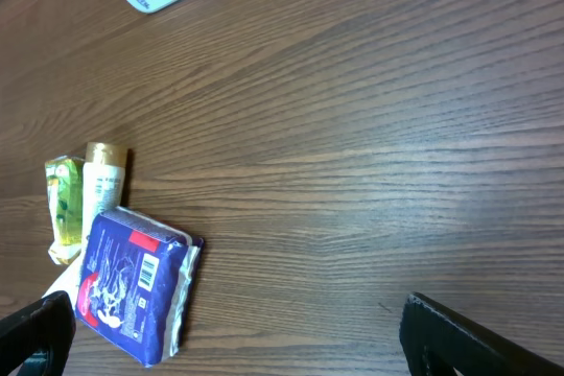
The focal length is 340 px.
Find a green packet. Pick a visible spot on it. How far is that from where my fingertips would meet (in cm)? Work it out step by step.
Where the fingertips would meet: pixel (234, 311), depth ≈ 9.5 cm
Green packet: pixel (65, 166), depth ≈ 42.4 cm
Forward = object depth - fingertip depth = 42.4 - 9.5 = 32.9 cm
Right of the fingertips ≈ -21.3 cm
Down from the fingertips ≈ -6.0 cm
Straight-line distance = √(forward² + right² + down²) = √(32.9² + (-21.3)² + (-6.0)²) = 39.6 cm
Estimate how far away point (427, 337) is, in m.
0.081
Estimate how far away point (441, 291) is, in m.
0.254
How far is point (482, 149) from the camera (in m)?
0.249
